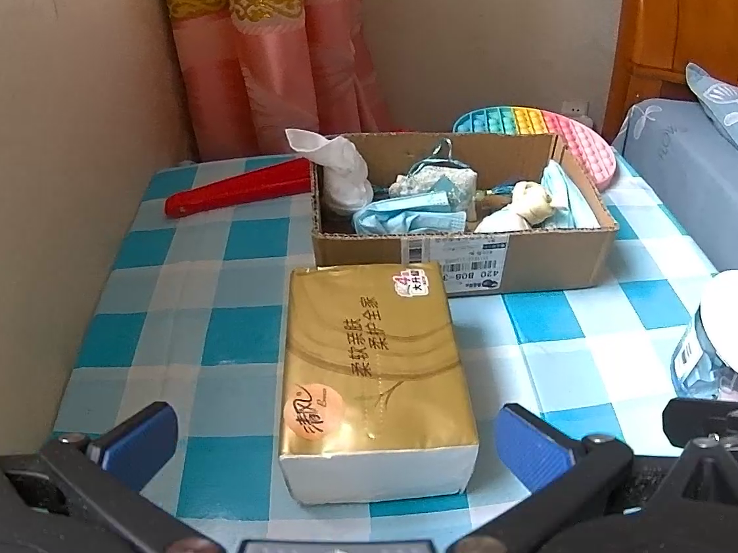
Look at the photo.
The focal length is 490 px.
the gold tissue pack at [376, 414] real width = 9.3 centimeters
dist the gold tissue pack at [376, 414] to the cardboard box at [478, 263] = 15.7 centimeters
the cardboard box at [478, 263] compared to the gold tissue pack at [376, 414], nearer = the gold tissue pack
